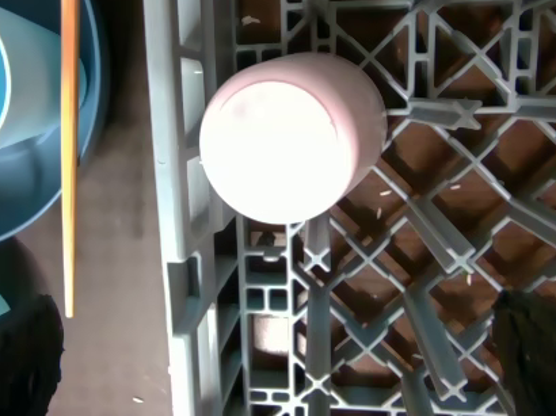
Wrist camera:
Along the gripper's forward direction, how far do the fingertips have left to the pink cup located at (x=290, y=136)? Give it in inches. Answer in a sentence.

Projected onto the approach axis, the distance from the fingertips to the pink cup located at (x=290, y=136) comes to 2.7 inches.

